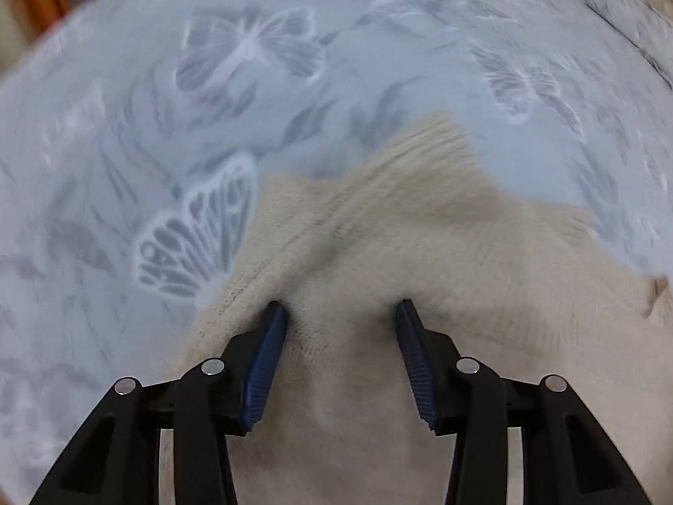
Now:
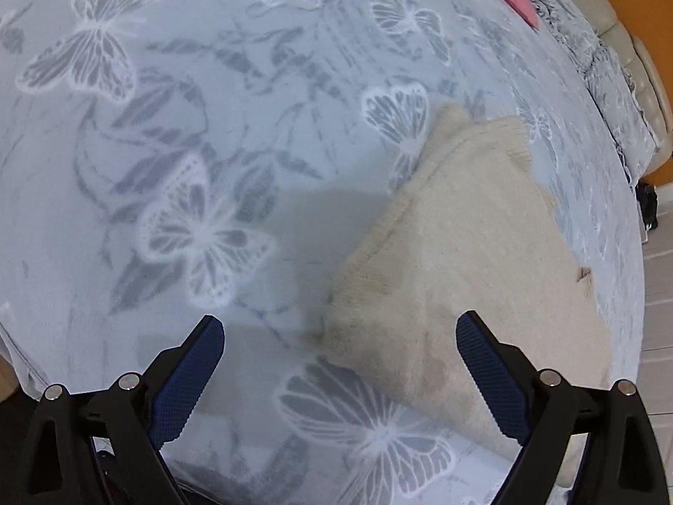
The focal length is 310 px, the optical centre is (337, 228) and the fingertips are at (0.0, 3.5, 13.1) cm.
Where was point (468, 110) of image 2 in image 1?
[358, 139]
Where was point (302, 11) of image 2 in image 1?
[81, 147]
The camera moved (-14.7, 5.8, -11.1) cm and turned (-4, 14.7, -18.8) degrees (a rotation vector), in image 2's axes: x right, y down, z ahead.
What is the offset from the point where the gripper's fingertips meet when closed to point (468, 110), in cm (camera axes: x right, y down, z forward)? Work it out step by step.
In image 1: (358, 139)
Lens distortion: too large to triangulate
Depth by eye ≈ 28.4 cm
Right of the camera ≈ 13.6 cm
Down from the camera ≈ -12.2 cm
Offset = (right, down, depth) - fingertips = (13.6, -12.2, 28.4) - (0.0, 3.5, 13.1) = (13.6, -15.7, 15.3) cm
Between the fingers? no
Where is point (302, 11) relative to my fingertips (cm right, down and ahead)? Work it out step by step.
In image 1: (81, 147)
Lens distortion: too large to triangulate
Depth by eye ≈ 20.8 cm
Right of the camera ≈ -2.9 cm
Down from the camera ≈ -17.8 cm
Offset = (right, down, depth) - fingertips = (-2.9, -17.8, 20.8) - (0.0, 3.5, 13.1) = (-2.9, -21.3, 7.7) cm
Between the fingers? no
